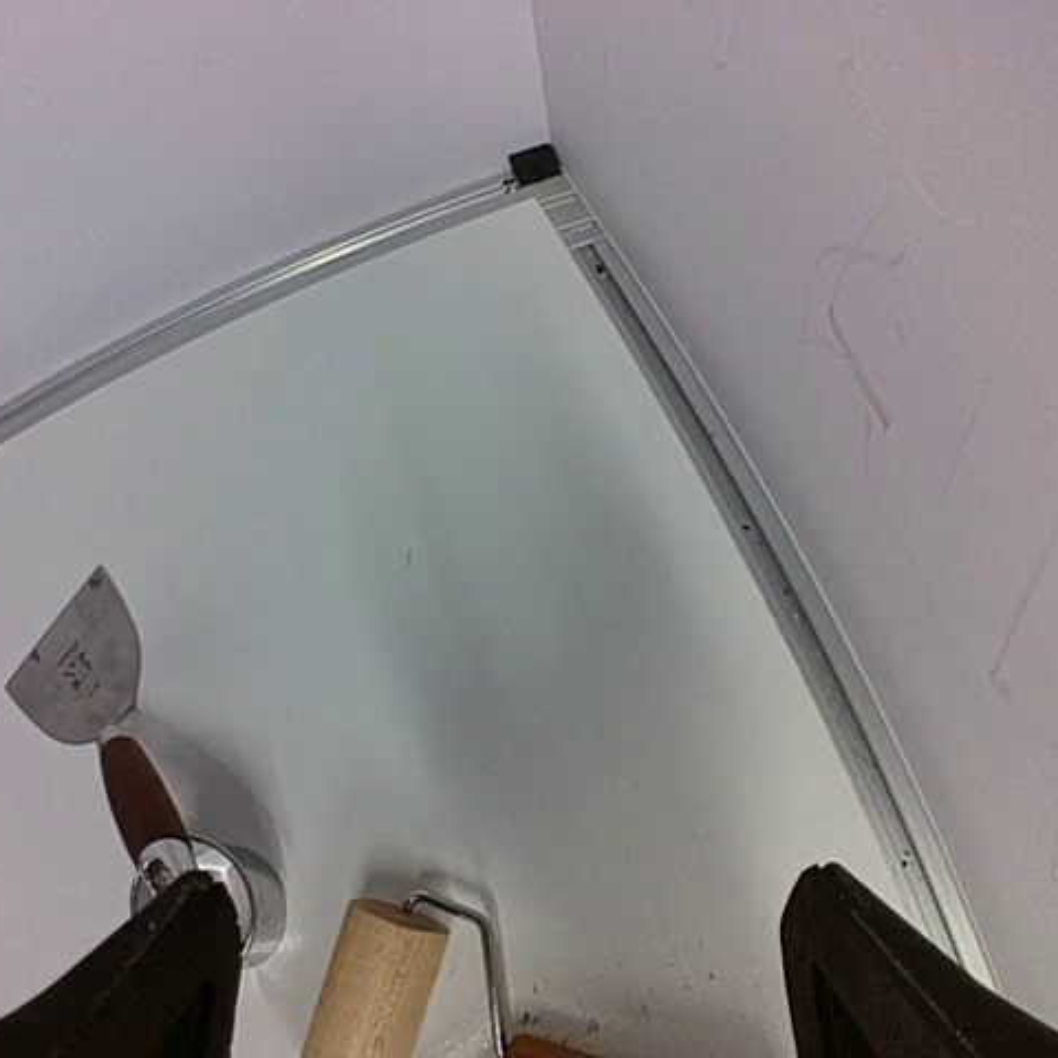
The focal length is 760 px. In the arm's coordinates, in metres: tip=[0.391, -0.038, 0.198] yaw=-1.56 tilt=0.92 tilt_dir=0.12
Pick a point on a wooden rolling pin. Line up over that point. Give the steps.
Wooden rolling pin: pixel (389, 953)
Where the gripper would land: (597, 882)
Error right in the picture ≈ -0.074 m
Error up in the picture ≈ -0.026 m
Picture right, in the arm's axes = (cos(yaw), sin(yaw)) = (cos(-1.56), sin(-1.56)) = (0.011, -1.000)
Picture up, in the arm's axes = (-sin(yaw), cos(yaw)) = (1.000, 0.011)
Move = error right · picture right + error up · picture up = -0.074 · (0.011, -1.000) + (-0.026) · (1.000, 0.011) = (-0.027, 0.074) m
New position = tip + move = (0.391, -0.038) + (-0.027, 0.074) = (0.364, 0.036) m
Distance to move = √((-0.027)² + 0.074²) = 0.079 m
Lined up to begin with (within 0.02 m)? 0.079 ≥ 0.02, so no
